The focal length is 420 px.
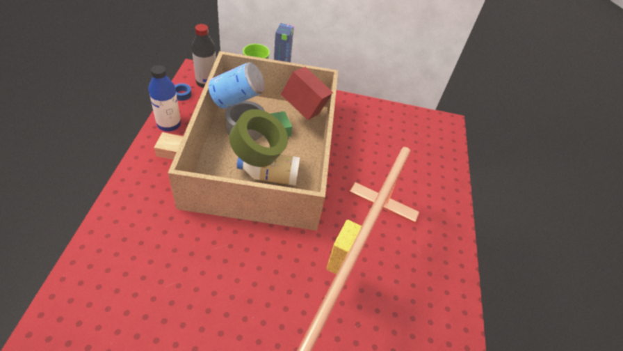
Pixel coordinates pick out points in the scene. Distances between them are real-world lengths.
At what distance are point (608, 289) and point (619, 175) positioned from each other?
2.356 feet

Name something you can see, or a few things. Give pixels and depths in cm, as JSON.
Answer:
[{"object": "sponge", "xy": [342, 246], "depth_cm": 67.8}, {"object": "bottle", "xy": [274, 170], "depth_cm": 91.1}, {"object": "block", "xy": [167, 145], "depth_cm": 95.3}]

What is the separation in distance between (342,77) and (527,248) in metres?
1.056

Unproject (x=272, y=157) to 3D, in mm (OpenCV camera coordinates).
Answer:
(-79, -36, 864)

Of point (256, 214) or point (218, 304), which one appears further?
point (256, 214)

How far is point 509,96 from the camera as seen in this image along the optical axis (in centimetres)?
242.4

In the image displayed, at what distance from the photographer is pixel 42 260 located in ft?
4.892

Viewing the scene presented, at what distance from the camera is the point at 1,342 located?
1310 mm

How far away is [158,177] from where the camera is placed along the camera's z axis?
93.1 centimetres

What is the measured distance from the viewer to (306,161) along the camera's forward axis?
1.007 m

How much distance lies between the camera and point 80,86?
2069mm

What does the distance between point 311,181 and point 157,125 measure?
39.9cm

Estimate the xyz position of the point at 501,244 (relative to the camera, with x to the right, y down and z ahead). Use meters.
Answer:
(0.796, 0.290, 1.762)

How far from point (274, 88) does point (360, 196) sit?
38.0cm

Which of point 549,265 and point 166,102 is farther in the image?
point 549,265

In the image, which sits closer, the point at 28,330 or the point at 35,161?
the point at 28,330

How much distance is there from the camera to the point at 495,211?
1.872 meters

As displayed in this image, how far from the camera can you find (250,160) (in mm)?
860
